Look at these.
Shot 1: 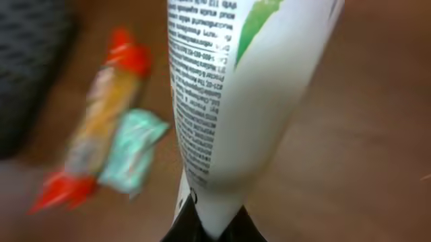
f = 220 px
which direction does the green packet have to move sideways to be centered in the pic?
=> right
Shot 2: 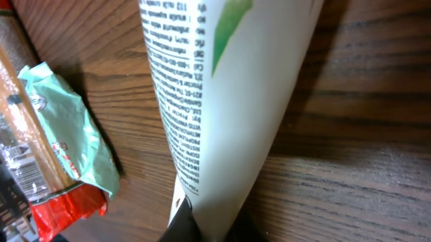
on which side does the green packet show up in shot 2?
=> left
